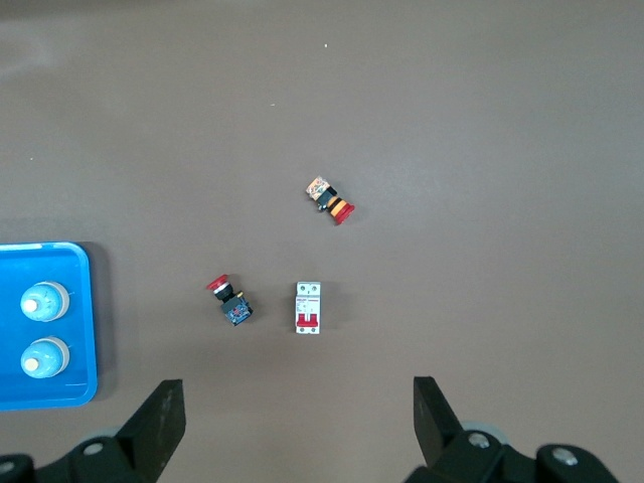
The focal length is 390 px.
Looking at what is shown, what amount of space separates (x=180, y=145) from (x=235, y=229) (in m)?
0.163

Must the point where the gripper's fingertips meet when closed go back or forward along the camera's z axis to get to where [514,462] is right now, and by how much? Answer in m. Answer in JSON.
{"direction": "back", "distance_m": 0.062}

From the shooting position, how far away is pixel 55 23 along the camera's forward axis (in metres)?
0.622

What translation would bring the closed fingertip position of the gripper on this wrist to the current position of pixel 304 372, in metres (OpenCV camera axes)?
(-0.022, 0.154, 0.478)

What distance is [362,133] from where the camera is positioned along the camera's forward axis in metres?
0.627

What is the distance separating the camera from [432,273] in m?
0.635

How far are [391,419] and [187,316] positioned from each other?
37.8cm

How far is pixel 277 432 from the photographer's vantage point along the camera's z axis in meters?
0.646

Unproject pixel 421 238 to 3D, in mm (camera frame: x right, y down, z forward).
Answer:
(157, -7, 634)

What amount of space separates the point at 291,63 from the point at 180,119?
0.200 meters

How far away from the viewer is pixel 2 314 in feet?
2.088

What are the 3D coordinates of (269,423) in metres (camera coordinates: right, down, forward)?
(-0.092, 0.300, 0.645)

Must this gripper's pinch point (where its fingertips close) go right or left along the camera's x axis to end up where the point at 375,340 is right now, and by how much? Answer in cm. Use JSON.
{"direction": "right", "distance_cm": 9.5}

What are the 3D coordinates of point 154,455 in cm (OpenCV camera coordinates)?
(-5.4, 6.8, 12.3)

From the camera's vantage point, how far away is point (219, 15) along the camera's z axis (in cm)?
62.1

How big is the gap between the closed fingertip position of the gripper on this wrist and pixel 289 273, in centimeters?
47.4

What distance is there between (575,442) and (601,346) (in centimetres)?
16.6

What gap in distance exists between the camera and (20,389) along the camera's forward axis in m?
0.634

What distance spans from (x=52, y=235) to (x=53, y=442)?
1.136 ft

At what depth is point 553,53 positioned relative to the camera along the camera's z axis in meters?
0.622

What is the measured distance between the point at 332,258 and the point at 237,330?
0.642ft

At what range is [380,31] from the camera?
0.621m
